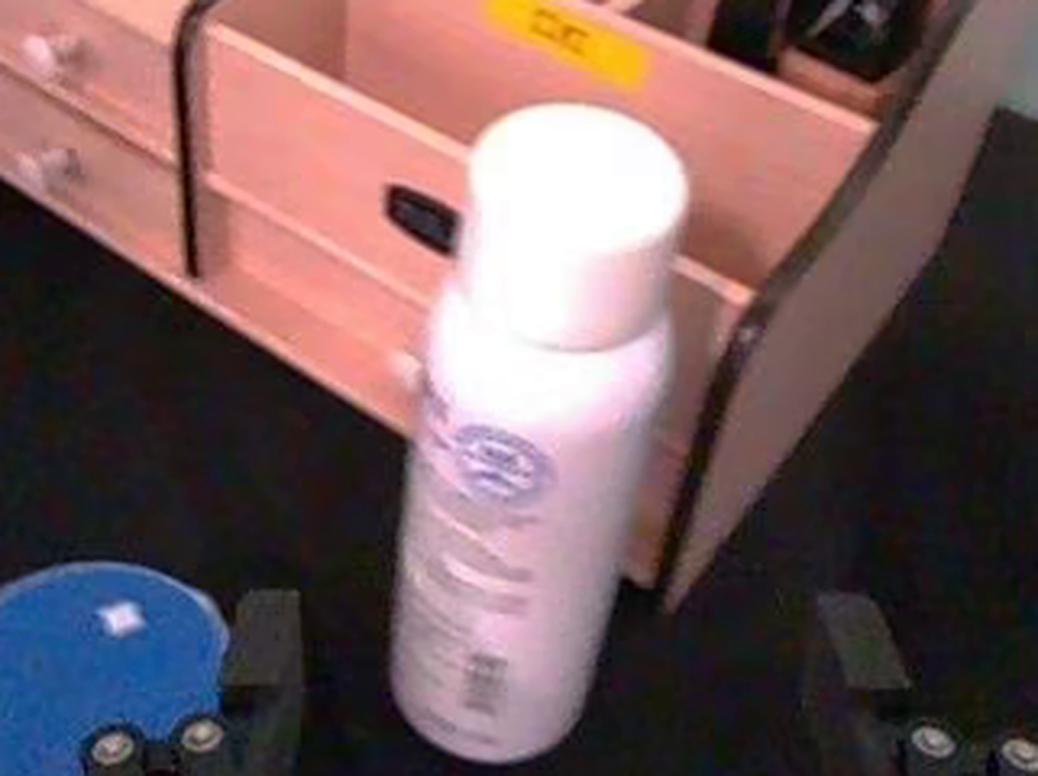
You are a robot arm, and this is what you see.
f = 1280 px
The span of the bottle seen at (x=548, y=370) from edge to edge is 40 millimetres.
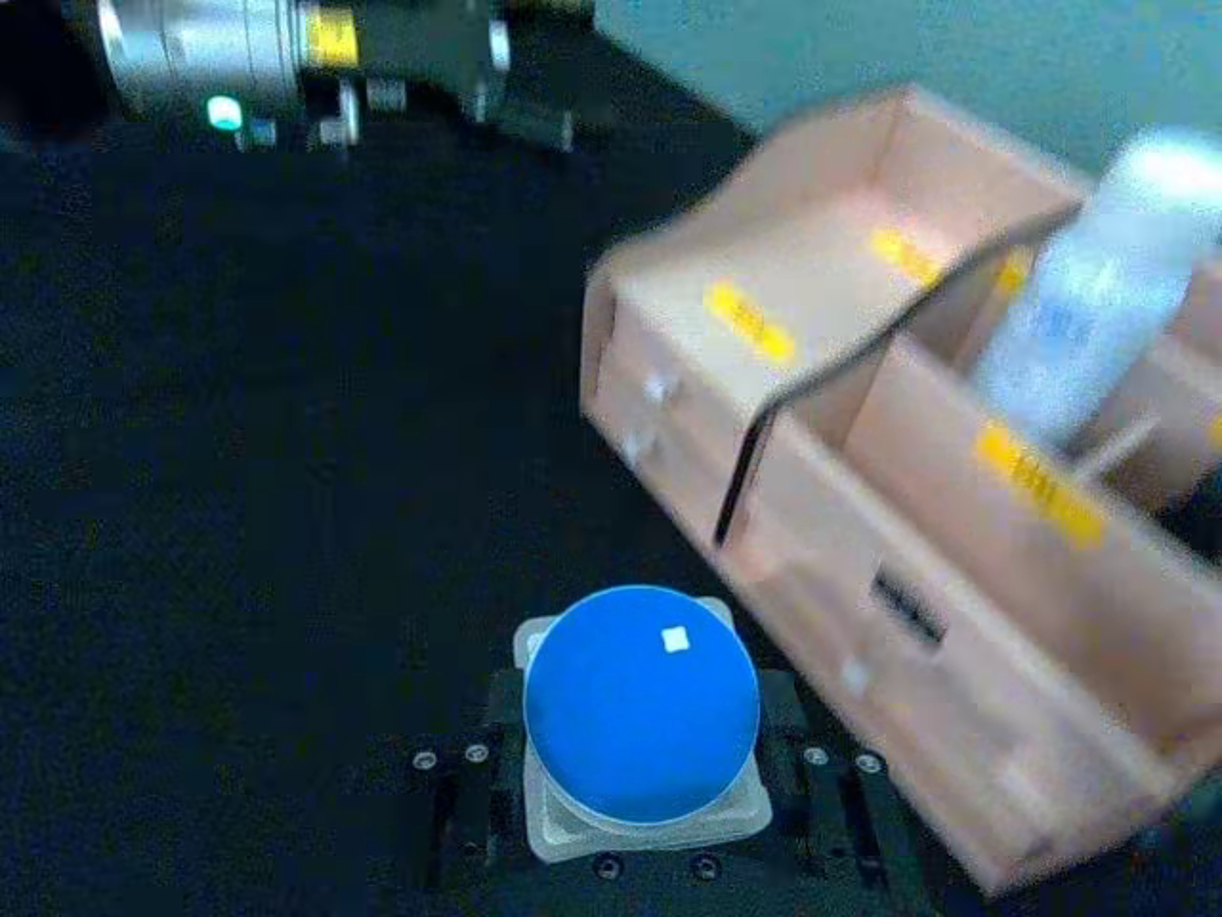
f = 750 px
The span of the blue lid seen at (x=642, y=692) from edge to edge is 46 millimetres.
